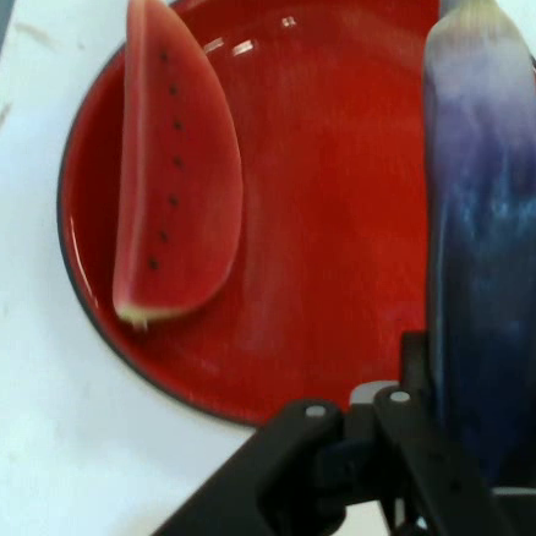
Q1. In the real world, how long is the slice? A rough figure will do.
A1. 5 in

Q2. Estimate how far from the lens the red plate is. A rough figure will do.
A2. 15 in

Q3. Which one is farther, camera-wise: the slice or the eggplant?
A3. The slice

